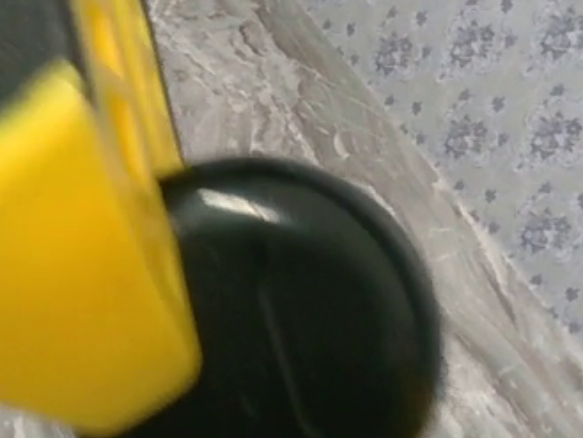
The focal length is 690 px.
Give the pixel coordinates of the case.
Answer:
(282, 339)

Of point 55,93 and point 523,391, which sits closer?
point 55,93

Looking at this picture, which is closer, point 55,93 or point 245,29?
point 55,93

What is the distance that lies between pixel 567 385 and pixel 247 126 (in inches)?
13.39

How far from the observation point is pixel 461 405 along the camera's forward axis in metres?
0.508

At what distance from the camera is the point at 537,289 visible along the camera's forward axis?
0.660 metres

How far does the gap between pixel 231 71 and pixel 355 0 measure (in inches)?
7.85

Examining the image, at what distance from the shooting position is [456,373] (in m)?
0.527

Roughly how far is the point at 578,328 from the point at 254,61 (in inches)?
15.10

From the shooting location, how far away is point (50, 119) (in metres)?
0.053

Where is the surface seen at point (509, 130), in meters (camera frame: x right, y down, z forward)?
(0.198, -0.081, 0.660)

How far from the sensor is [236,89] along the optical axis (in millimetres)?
608

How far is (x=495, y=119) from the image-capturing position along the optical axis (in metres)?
0.668

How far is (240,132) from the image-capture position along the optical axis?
574mm

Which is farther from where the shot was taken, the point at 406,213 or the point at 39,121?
the point at 406,213

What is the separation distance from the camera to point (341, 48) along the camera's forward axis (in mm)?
768

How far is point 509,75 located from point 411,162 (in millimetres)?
115

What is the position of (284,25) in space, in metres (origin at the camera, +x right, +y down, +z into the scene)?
(-0.009, -0.199, 0.724)
